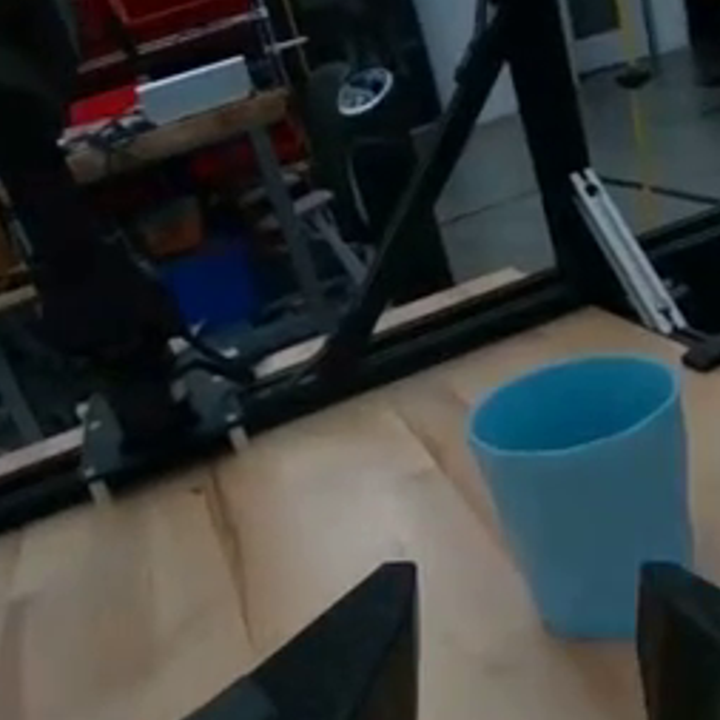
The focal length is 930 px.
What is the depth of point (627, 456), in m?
0.343
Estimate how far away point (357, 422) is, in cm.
68.7
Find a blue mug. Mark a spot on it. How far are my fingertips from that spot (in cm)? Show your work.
Where the fingertips would meet: at (543, 614), depth ≈ 11.0 cm
Blue mug: at (601, 473), depth ≈ 34.4 cm
Ahead = object depth − fingertip depth = 34.4 − 11.0 = 23.4 cm
Right of the fingertips ≈ 4.3 cm
Down from the fingertips ≈ -1.1 cm
Straight-line distance = √(ahead² + right² + down²) = √(23.4² + 4.3² + (-1.1)²) = 23.8 cm
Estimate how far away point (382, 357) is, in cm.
73.9
